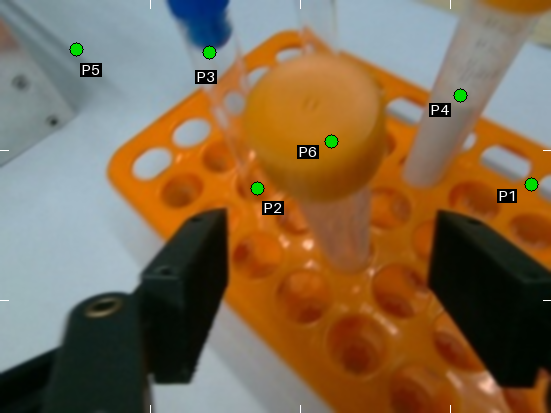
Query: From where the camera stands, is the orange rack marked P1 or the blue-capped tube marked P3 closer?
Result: The blue-capped tube
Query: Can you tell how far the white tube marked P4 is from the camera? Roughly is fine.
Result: About 10 cm
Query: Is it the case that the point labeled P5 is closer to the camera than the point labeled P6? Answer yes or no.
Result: No
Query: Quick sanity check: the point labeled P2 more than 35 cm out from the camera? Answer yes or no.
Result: No
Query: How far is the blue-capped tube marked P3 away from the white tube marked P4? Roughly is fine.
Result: About 7 cm
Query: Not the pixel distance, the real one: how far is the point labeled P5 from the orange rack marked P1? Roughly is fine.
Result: About 33 cm
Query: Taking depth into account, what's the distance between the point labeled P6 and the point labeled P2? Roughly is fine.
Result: About 10 cm
